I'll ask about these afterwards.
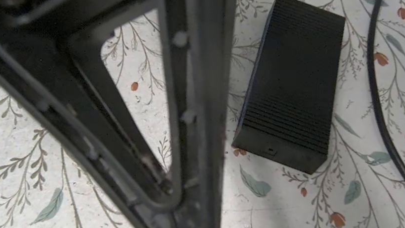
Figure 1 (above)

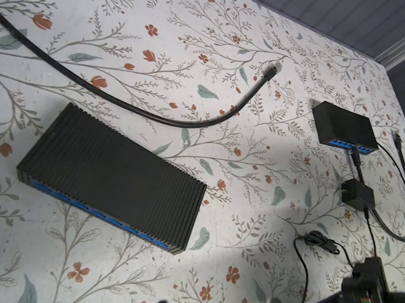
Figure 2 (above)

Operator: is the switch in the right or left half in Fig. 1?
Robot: Right
